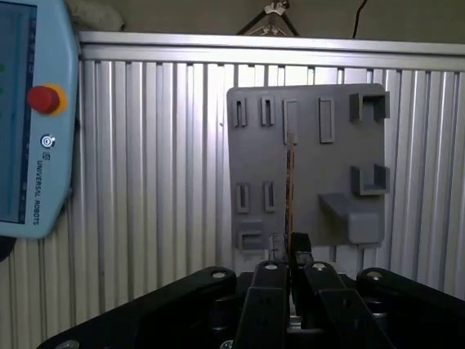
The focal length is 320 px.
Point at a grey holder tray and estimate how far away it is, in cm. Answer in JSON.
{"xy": [327, 169], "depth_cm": 42.9}
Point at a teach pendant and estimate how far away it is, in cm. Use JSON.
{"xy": [24, 113], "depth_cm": 37.9}
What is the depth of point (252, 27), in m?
0.956
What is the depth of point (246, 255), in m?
0.443
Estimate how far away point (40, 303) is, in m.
0.440
